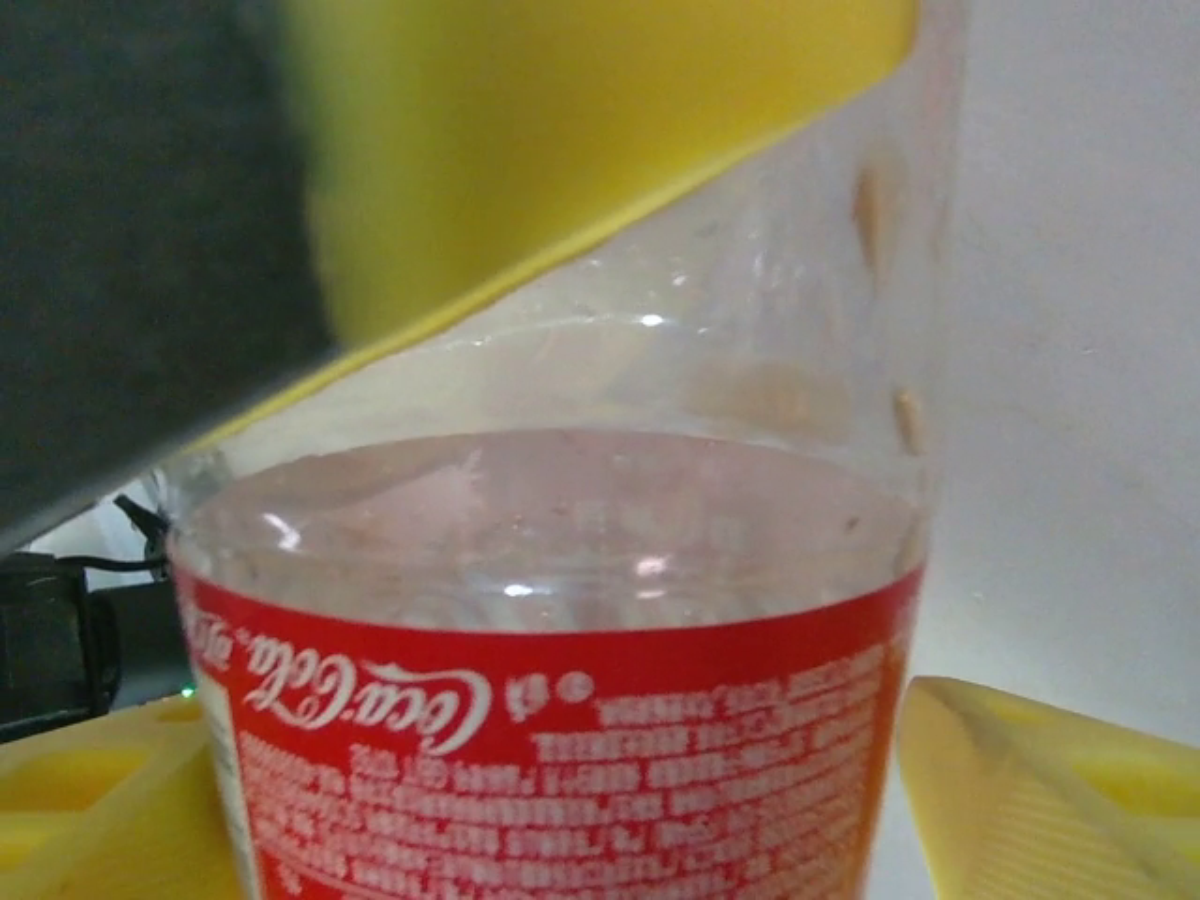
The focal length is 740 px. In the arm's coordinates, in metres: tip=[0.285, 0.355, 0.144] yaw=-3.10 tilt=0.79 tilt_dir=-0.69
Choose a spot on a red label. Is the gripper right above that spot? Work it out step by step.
Red label: pixel (565, 752)
Spot straight below the gripper: (606, 713)
Gap right in the image ≈ 0.022 m (measured in the arm's xy plane; from this camera angle, the point appears left of the landing spot)
Gap up in the image ≈ 0.011 m (measured in the arm's xy plane; from this camera angle, the point appears below the landing spot)
Image right, in the arm's axes = (cos(yaw), sin(yaw)) = (cos(-3.10), sin(-3.10)) = (-0.999, -0.042)
Image up, in the arm's axes = (-sin(yaw), cos(yaw)) = (0.042, -0.999)
Move = gap right × image right + gap up × image up = 0.022 × (-0.999, -0.042) + 0.011 × (0.042, -0.999) = (-0.022, -0.012) m
Target = tip + move = (0.285, 0.355) + (-0.022, -0.012) = (0.263, 0.343) m
Distance to move = √((-0.022)² + (-0.012)²) = 0.025 m
Lined up (within 0.02 m)? 0.025 ≥ 0.02, so no
